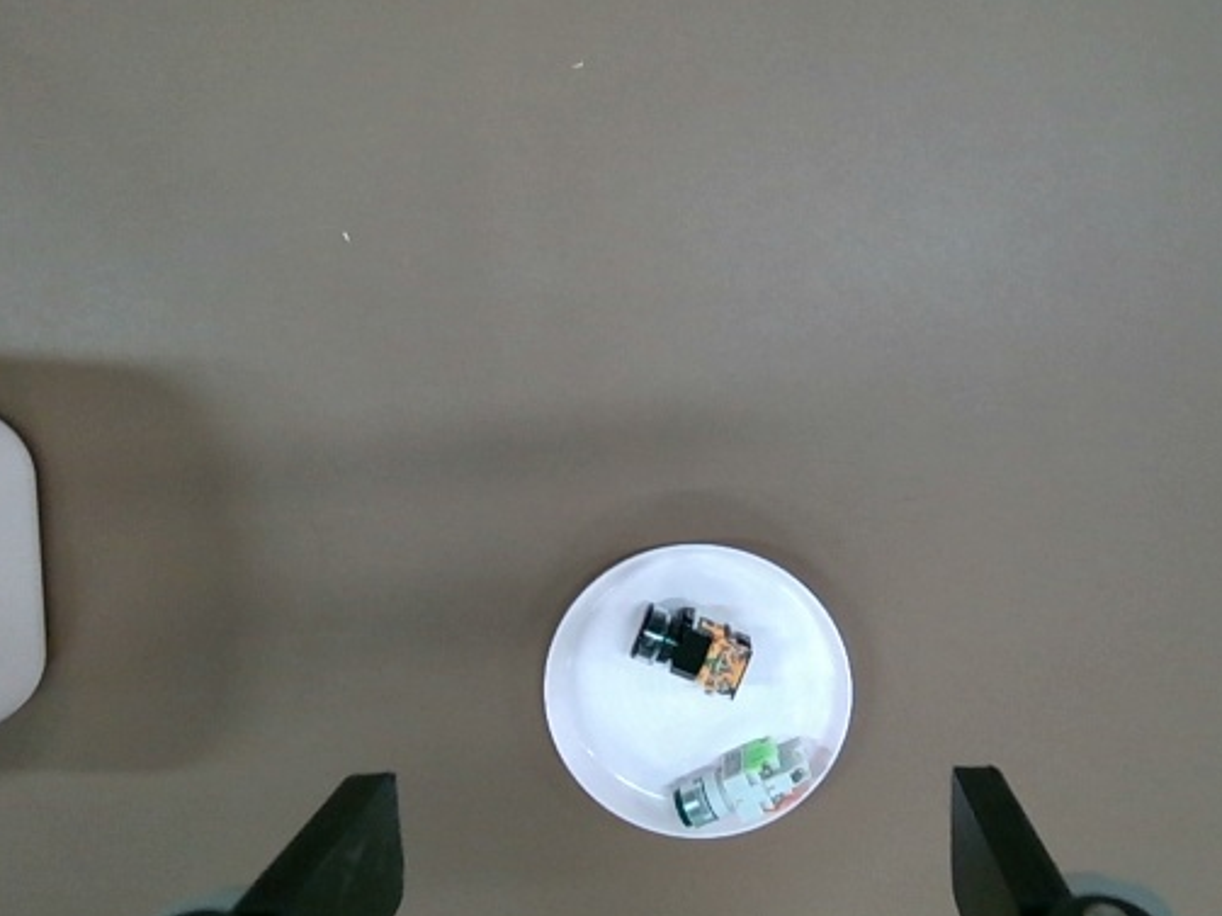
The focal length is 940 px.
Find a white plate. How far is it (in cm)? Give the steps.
Location: (630, 727)
Opposite edges: (545, 691), (851, 691)
Size in pixels = 851 - 545 = 306 px
True size ~ 18.5 cm
Depth = focal length * true size / size in pixels = 940 * 18.5 / 306 = 56.8 cm
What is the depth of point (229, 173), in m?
0.538
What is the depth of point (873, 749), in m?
0.582
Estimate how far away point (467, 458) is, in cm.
56.0
